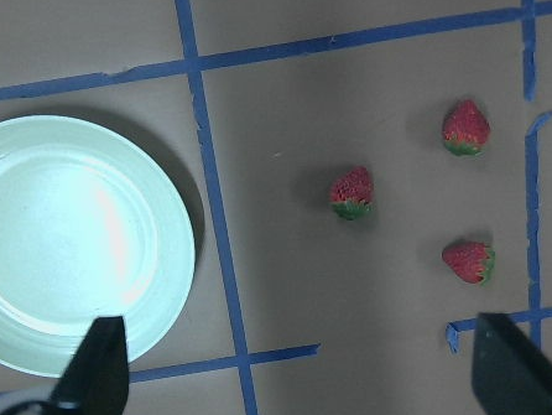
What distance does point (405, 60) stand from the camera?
40.7cm

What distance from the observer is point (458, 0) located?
0.397 meters

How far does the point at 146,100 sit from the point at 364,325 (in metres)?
0.241

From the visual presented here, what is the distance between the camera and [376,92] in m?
0.412

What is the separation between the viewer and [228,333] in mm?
460

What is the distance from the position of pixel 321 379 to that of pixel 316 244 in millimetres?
117

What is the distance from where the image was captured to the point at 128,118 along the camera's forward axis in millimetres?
405

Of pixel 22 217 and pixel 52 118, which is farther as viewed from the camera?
pixel 22 217

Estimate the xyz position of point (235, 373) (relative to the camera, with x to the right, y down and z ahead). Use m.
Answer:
(-0.033, 0.134, 0.471)

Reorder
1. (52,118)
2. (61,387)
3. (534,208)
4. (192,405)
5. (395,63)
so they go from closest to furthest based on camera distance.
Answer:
(61,387) → (52,118) → (395,63) → (534,208) → (192,405)

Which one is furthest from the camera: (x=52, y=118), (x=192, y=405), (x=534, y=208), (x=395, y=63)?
(x=192, y=405)

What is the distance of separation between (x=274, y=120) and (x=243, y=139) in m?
0.026

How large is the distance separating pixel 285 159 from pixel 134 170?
108 mm

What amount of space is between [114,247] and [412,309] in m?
0.236

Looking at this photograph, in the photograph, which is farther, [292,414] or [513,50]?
[292,414]

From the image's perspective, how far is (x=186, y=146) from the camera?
16.31 inches

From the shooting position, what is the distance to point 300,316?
18.10 inches

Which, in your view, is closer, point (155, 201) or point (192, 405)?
point (155, 201)

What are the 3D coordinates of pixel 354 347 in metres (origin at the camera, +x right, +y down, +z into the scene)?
(0.063, 0.112, 0.471)

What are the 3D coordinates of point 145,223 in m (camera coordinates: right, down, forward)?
(-0.095, 0.012, 0.420)

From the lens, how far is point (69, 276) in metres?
0.431

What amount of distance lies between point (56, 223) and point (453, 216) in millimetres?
296

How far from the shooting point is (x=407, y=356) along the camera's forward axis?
1.565 ft
